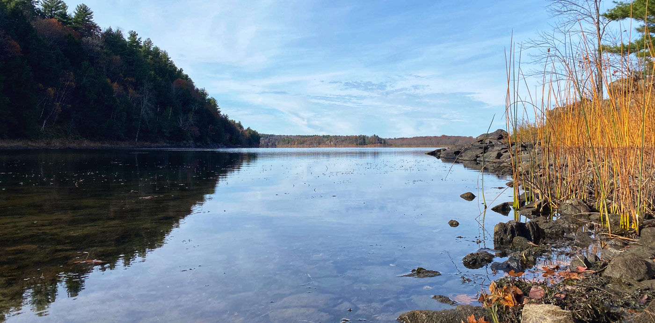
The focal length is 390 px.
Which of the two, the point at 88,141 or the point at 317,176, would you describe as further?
the point at 88,141

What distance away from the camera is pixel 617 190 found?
6.66m

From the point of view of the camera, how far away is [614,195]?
21.4ft

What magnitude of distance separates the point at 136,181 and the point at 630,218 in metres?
15.1

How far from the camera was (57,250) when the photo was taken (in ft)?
18.6

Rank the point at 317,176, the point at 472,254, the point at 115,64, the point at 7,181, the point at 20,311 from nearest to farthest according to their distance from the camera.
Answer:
1. the point at 20,311
2. the point at 472,254
3. the point at 7,181
4. the point at 317,176
5. the point at 115,64

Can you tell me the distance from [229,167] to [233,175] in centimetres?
629

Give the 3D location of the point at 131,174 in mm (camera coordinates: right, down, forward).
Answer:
(-8885, 593, 17438)

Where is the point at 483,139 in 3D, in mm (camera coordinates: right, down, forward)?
(3127, -439, 7695)

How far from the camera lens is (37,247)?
5.80 metres

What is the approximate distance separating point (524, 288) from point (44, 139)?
5786 centimetres

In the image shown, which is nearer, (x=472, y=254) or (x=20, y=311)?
(x=20, y=311)

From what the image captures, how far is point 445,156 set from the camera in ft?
147

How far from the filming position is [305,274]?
15.7 ft

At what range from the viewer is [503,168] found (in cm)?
2359

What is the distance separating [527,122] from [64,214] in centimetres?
1027

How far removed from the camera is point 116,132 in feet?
202

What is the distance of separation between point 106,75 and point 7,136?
84.7ft

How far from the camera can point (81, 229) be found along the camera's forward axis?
700 cm

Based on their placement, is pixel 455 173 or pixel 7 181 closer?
pixel 7 181

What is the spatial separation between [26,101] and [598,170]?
54665 millimetres

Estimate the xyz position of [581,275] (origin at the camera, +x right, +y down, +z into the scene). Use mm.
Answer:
(2847, 1275, 4320)

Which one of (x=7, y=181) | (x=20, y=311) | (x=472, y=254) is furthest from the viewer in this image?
(x=7, y=181)
